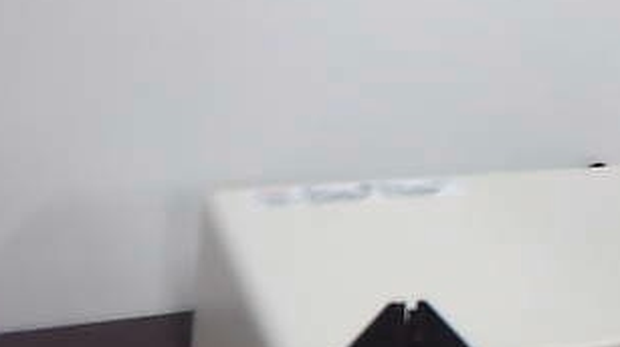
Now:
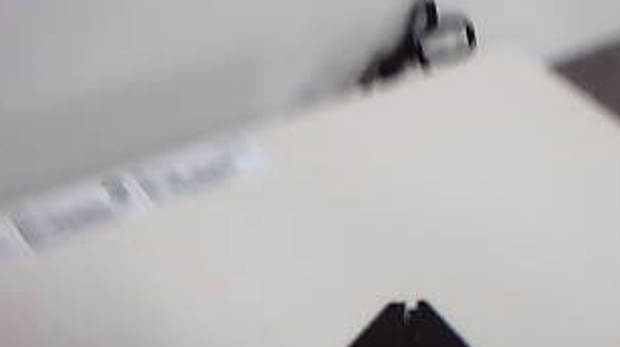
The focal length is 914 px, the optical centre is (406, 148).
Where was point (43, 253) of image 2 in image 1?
[316, 207]
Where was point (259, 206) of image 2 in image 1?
[453, 211]
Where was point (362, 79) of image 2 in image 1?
hidden
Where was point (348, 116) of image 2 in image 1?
[522, 181]
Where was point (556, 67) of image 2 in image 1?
out of view
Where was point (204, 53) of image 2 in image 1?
[427, 170]
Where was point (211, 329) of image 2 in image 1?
[412, 255]
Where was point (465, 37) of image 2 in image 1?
out of view
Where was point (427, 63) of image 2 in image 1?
hidden
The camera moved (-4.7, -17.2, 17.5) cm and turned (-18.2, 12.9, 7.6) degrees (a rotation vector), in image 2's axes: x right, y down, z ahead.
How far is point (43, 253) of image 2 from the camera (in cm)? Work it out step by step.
In image 1: (316, 207)
Lens distortion: small
Without the rotation = (316, 207) rotated by (18.2, -12.9, -7.6) degrees = (82, -66)
Parallax in y = -66 - 253 = -319 px
Pixels from centre = -66 - 148 = -214 px
Depth = (focal length * move down - pixels from centre * move ahead) / parallax = (914 * (-17.2) - (-214) * 17.5) / (-319) = (-15720.8 - (-3745)) / (-319) = -11975.8 / (-319) = 37.5 cm
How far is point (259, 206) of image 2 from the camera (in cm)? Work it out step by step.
In image 1: (453, 211)
Lens distortion: small
Without the rotation = (453, 211) rotated by (18.2, -12.9, -7.6) degrees = (231, -79)
Parallax in y = -79 - 206 = -285 px
Pixels from centre = -79 - 148 = -227 px
Depth = (focal length * move down - pixels from centre * move ahead) / parallax = (914 * (-17.2) - (-227) * 17.5) / (-285) = (-15720.8 - (-3972.5)) / (-285) = -11748.3 / (-285) = 41.2 cm
